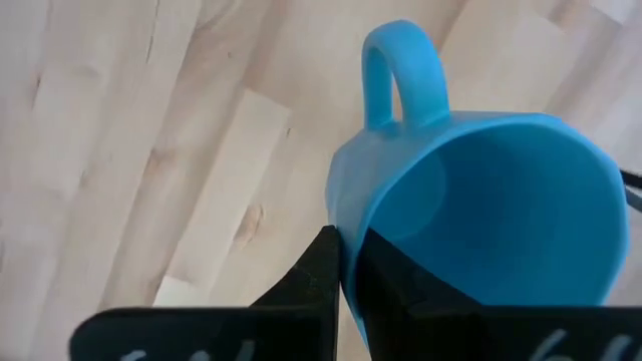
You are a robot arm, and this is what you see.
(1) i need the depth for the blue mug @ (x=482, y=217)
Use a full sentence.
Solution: The image puts the blue mug @ (x=482, y=217) at a depth of 14.4cm.
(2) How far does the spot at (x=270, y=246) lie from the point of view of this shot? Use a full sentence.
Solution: Relative to the camera, the spot at (x=270, y=246) sits at a depth of 30.6cm.
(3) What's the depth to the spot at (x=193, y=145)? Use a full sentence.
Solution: The spot at (x=193, y=145) is at a depth of 27.2cm.
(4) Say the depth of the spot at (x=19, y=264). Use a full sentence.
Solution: From where the picture was taken, the spot at (x=19, y=264) is about 28.8cm away.
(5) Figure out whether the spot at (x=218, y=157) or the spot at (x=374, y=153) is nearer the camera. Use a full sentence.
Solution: Looking at the spot at (x=374, y=153) and the spot at (x=218, y=157), the camera sits closer to the spot at (x=374, y=153).
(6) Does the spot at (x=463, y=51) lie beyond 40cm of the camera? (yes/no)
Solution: No
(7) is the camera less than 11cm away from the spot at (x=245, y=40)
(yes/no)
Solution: No
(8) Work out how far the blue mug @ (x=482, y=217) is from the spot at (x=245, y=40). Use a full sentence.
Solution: The distance from the blue mug @ (x=482, y=217) to the spot at (x=245, y=40) is 21.1cm.
